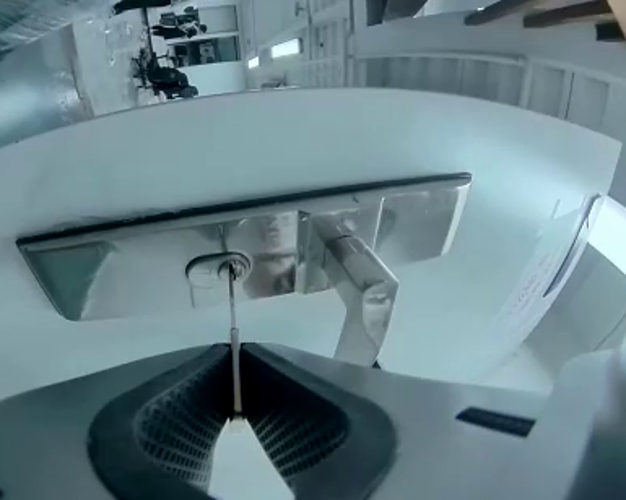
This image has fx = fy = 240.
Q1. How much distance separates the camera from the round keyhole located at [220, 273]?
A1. The depth is 146mm.

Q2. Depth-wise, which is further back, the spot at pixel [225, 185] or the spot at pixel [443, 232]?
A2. The spot at pixel [443, 232] is the more distant one.

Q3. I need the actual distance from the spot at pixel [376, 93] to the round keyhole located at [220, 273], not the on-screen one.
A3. It's about 146mm.

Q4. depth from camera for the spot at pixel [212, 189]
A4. Its depth is about 124mm.

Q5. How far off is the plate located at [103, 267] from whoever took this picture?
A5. 113mm from the camera.

